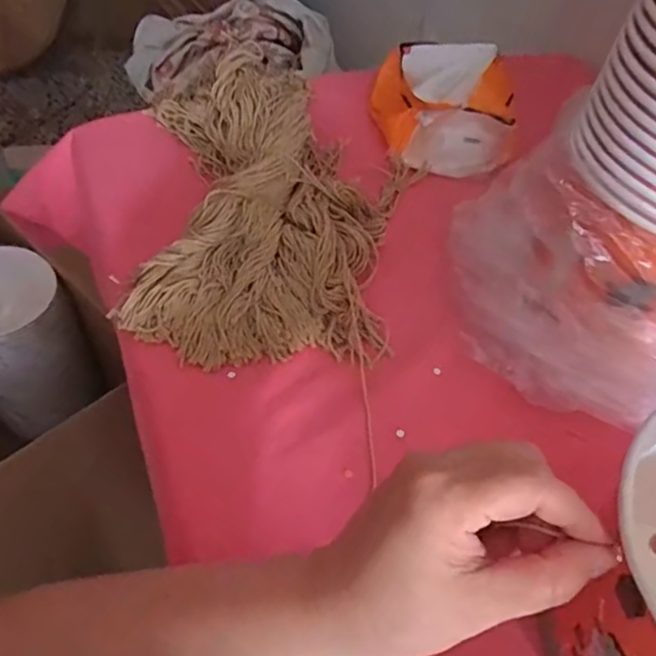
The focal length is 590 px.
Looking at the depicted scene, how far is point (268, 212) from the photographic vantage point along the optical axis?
17.16 inches

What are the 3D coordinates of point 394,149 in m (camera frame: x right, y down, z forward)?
(0.062, -0.167, 0.553)

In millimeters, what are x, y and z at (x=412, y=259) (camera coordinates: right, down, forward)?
(76, -62, 534)

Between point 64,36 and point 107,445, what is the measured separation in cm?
185.5

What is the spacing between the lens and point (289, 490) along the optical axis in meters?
0.356

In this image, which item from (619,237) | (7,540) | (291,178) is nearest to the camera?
(619,237)

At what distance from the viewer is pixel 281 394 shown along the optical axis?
39.6 cm

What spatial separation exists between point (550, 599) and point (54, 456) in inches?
24.40

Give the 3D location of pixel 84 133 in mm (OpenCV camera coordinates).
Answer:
(-231, -184, 549)

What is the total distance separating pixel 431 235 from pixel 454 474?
356 mm

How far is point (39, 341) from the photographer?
2.655 feet

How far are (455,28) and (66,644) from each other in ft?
3.429

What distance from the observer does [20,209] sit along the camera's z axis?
57.3 cm

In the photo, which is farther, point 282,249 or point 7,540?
point 7,540

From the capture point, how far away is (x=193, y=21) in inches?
45.82

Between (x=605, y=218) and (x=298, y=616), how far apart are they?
0.271 m

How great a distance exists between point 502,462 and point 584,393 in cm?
19.8

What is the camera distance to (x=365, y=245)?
45.2 centimetres

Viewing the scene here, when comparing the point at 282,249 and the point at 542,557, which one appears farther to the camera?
the point at 282,249

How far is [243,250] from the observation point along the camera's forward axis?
0.429 metres

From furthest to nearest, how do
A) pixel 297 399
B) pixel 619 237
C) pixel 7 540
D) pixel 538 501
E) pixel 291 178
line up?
1. pixel 7 540
2. pixel 291 178
3. pixel 297 399
4. pixel 619 237
5. pixel 538 501

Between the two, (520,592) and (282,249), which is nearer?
(520,592)

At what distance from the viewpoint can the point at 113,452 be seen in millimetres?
739
